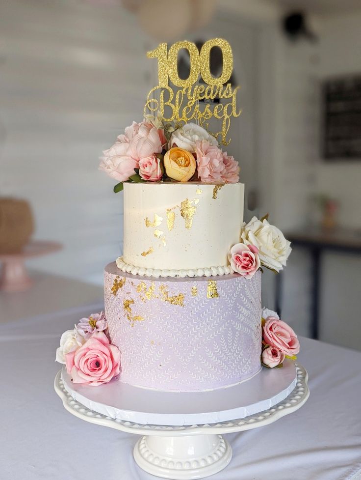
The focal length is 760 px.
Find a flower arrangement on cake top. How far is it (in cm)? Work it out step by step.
Position in the image: (167, 155)
Endpoints: (103, 152), (237, 162)
Apparent span = sqrt((237 - 103)**2 + (162 - 152)**2) = 134 px
Actual span ~ 17.5 cm
Distance = focal length * actual span / apparent span = 760 * 17.5 / 134 = 99.3 cm
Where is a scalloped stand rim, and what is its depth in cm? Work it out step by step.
Position in the image: (191, 438)
Endpoints: (71, 413), (305, 401)
Apparent span = sqrt((305 - 71)**2 + (413 - 401)**2) = 234 px
Actual span ~ 29.3 cm
Distance = focal length * actual span / apparent span = 760 * 29.3 / 234 = 95.2 cm
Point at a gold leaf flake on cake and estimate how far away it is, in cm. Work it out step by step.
Position in the image: (188, 211)
Endpoints: (187, 198), (189, 228)
Apparent span = sqrt((189 - 187)**2 + (228 - 198)**2) = 30 px
Actual span ~ 3.7 cm
Distance = focal length * actual span / apparent span = 760 * 3.7 / 30 = 93.7 cm
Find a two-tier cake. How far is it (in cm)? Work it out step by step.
Position in the image: (184, 250)
Endpoints: (176, 390), (191, 43)
Apparent span = sqrt((191 - 176)**2 + (390 - 43)**2) = 347 px
Actual span ~ 44.6 cm
Distance = focal length * actual span / apparent span = 760 * 44.6 / 347 = 97.7 cm
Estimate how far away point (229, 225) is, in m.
0.99
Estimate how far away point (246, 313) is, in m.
0.99
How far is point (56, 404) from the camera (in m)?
1.14
